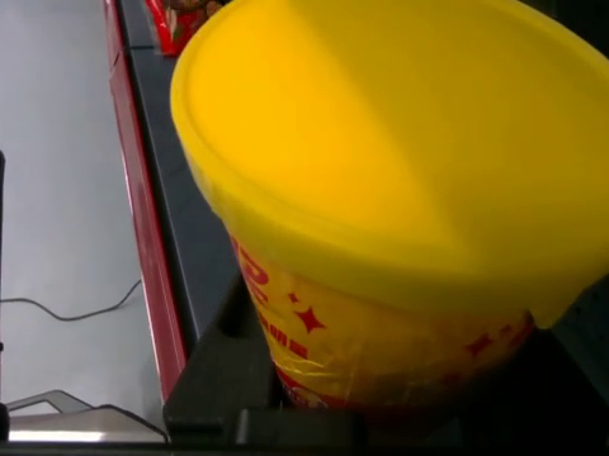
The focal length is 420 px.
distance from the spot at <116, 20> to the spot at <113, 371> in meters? 0.884 m
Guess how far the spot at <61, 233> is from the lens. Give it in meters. 1.311 m
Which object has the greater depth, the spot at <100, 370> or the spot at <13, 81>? the spot at <13, 81>
